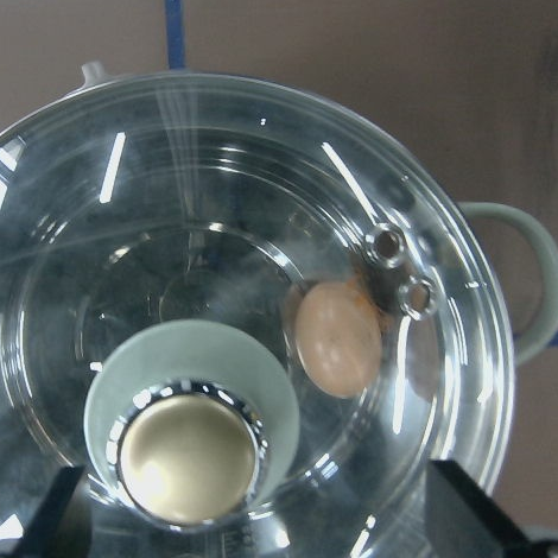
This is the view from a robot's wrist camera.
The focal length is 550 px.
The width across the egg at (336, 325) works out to 1.6 inches.
